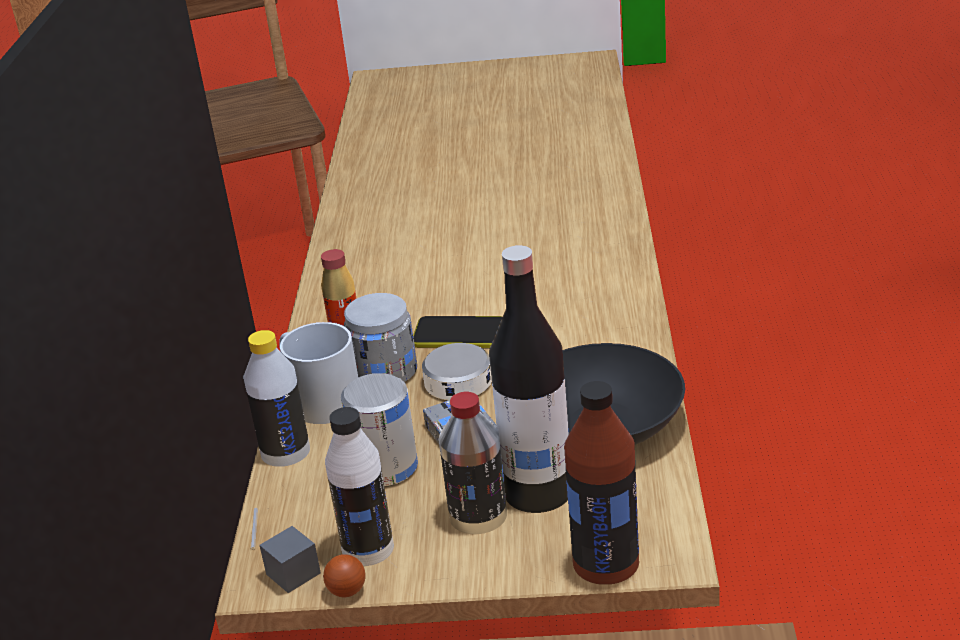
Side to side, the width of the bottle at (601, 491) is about 0.2 feet.
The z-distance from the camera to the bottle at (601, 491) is 4.3 feet.
